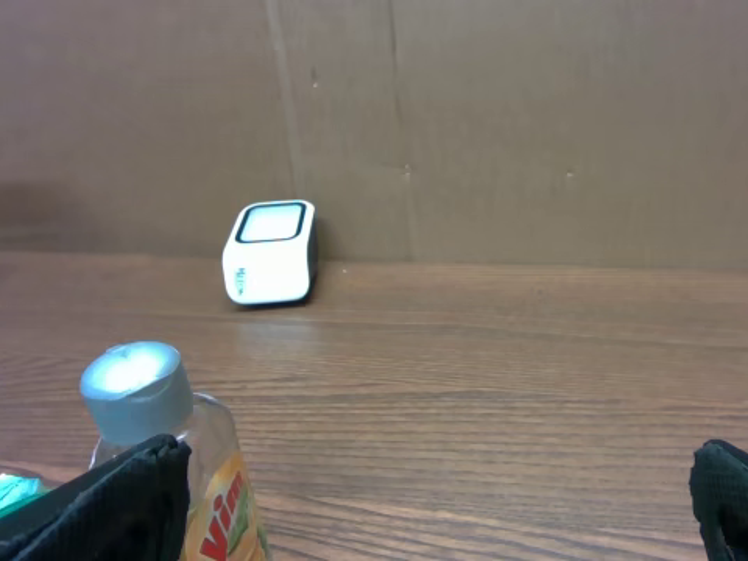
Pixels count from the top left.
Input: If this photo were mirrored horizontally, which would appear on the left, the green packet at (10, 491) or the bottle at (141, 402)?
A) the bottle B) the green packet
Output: A)
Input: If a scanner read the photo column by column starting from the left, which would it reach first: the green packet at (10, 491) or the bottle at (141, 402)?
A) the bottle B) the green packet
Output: B)
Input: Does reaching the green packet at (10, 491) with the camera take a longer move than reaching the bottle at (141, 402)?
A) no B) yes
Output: B)
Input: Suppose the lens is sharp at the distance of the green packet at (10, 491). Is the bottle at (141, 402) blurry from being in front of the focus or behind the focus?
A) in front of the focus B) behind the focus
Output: A)
